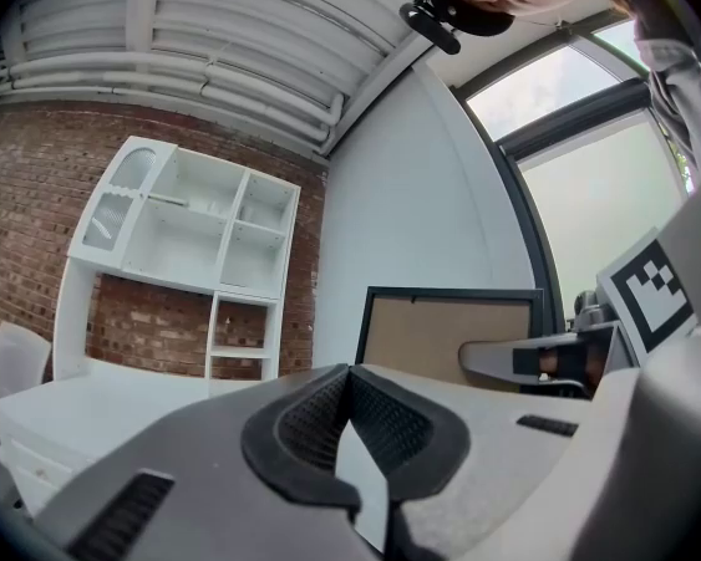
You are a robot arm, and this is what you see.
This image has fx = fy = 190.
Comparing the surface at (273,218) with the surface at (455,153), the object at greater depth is the surface at (273,218).
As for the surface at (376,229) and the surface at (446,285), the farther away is the surface at (376,229).
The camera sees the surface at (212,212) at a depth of 72.5 cm.
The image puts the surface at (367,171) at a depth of 99.3 cm.
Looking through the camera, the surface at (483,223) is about 44.4 cm away.
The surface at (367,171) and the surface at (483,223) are 77.5 cm apart.
